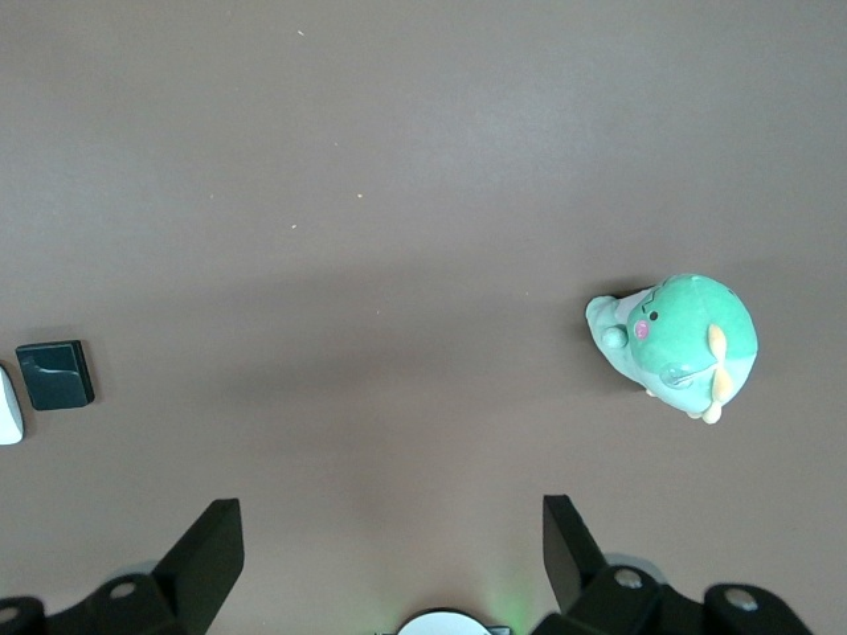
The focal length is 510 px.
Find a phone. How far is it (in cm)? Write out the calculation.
Location: (53, 376)
Edges: (47, 343), (64, 410)
Size in pixels = √((64 - 47)² + (410 - 343)²) = 69 px
Real size ≈ 8.6 cm
Distance from the camera = focal length × real size / size in pixels = 510 × 8.6 / 69 = 63.6 cm
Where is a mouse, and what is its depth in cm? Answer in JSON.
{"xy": [7, 402], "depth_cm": 62.1}
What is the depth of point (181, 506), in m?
0.68
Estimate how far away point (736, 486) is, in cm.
63.9
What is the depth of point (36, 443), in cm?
66.1
